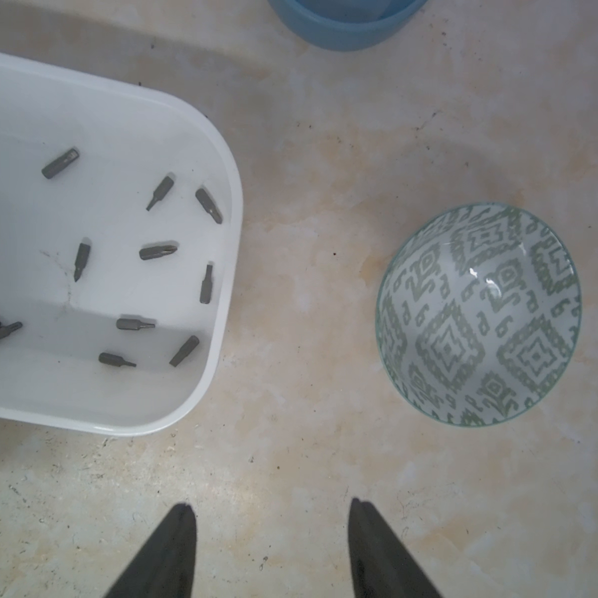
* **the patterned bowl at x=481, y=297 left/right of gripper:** right
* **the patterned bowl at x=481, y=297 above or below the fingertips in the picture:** above
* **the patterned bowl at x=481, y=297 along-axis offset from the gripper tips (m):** 0.151
